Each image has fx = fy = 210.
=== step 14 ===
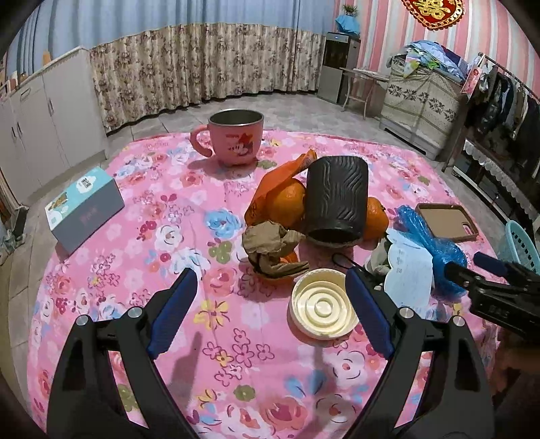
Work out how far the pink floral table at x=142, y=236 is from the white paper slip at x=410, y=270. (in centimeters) ~28.2 centimeters
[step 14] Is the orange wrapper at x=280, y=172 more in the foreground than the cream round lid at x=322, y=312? No
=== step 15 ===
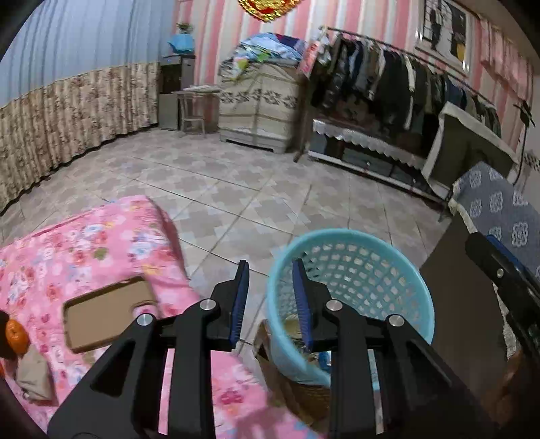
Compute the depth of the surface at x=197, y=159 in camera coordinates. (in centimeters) ~170.4 centimeters
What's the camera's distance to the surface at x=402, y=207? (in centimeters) ~152.1 centimeters
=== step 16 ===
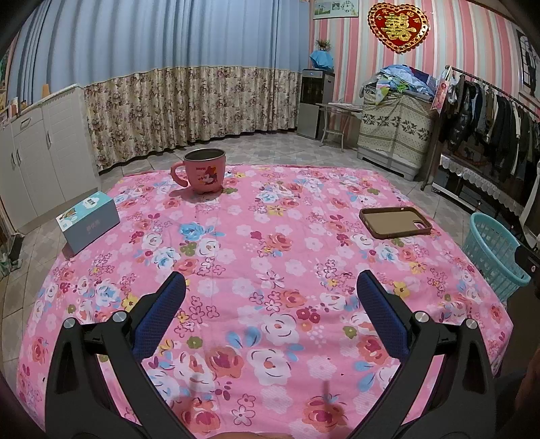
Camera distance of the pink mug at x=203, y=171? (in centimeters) ~35.0 centimeters
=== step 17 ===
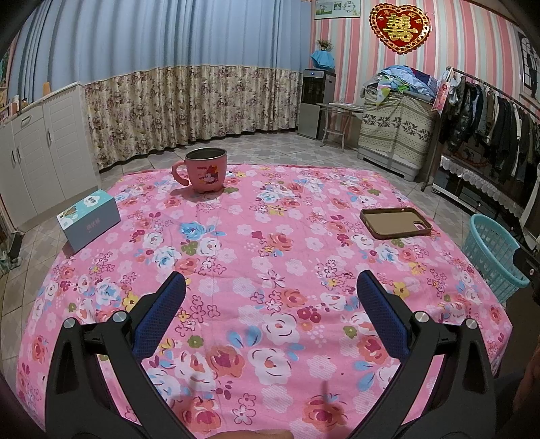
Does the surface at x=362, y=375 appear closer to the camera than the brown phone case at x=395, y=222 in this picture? Yes
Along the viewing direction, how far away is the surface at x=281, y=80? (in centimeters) ~249.4 centimeters
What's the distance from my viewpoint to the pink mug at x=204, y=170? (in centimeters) ~35.2 centimeters
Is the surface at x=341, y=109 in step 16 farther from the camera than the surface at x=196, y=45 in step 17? Yes
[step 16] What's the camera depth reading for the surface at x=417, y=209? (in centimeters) ~38.4 centimeters
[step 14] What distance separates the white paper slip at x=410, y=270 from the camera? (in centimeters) ~15.8 centimeters
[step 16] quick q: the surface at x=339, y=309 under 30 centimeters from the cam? Yes
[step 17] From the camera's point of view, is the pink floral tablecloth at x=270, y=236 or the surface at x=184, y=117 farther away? The surface at x=184, y=117
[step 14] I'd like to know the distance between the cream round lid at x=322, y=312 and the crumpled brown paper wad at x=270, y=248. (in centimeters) ~7.1 centimeters
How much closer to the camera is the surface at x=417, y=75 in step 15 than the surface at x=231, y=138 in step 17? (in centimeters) 147.4 centimeters
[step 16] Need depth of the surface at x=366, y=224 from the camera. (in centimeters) ~32.4 centimeters
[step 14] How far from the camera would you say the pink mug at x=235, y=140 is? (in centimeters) ~26.4 centimeters
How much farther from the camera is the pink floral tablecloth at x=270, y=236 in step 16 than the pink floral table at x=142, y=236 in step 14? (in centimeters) 9.3 centimeters
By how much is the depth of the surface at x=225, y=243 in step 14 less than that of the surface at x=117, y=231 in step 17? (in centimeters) 6.7 centimeters
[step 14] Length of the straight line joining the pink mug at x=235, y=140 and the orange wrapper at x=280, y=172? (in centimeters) ~9.1 centimeters
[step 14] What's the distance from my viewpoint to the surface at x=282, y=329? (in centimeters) ~15.1 centimeters
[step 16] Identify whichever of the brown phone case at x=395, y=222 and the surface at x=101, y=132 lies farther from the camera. The surface at x=101, y=132
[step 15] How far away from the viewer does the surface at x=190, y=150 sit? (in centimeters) ~185.5 centimeters
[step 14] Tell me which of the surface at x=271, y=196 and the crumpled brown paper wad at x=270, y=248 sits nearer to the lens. The crumpled brown paper wad at x=270, y=248
